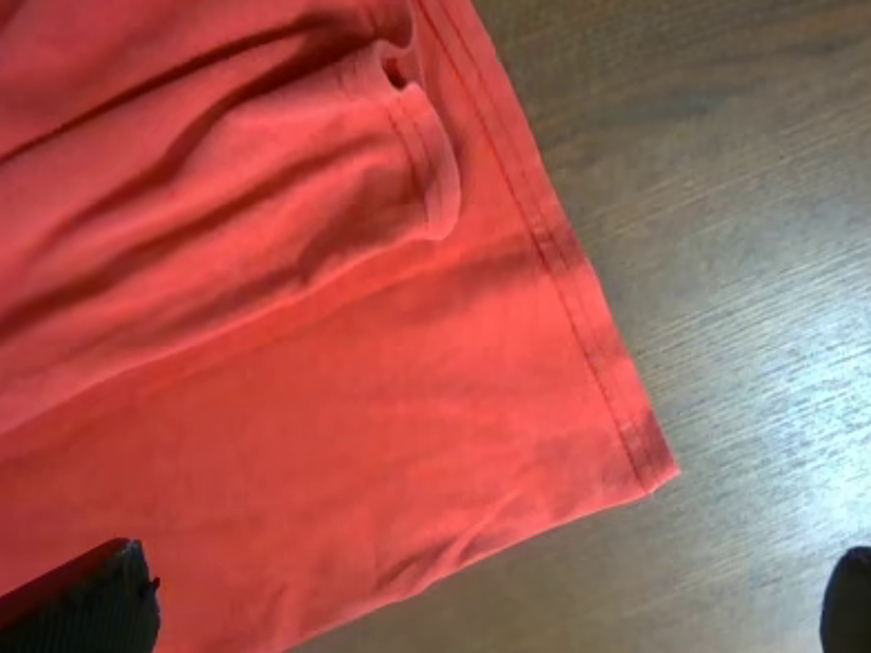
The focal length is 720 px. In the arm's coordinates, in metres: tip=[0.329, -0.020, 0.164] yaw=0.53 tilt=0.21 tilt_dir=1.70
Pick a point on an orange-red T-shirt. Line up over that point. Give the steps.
Orange-red T-shirt: pixel (196, 316)
Going straight down, the gripper lands at: (452, 303)
Offset right in the picture ≈ -0.090 m
Offset up in the picture ≈ -0.004 m
Picture right, in the arm's axes = (cos(yaw), sin(yaw)) = (cos(0.53), sin(0.53)) = (0.863, 0.506)
Picture up, in the arm's axes = (-sin(yaw), cos(yaw)) = (-0.506, 0.863)
Move = offset right × picture right + offset up × picture up = -0.090 × (0.863, 0.506) + (-0.004) × (-0.506, 0.863) = (-0.076, -0.049) m
Goal = tip + move = (0.329, -0.020) + (-0.076, -0.049) = (0.253, -0.069) m
Distance to move = √((-0.076)² + (-0.049)²) = 0.090 m
Lined up to begin with (within 0.02 m)? 0.090 ≥ 0.02, so no
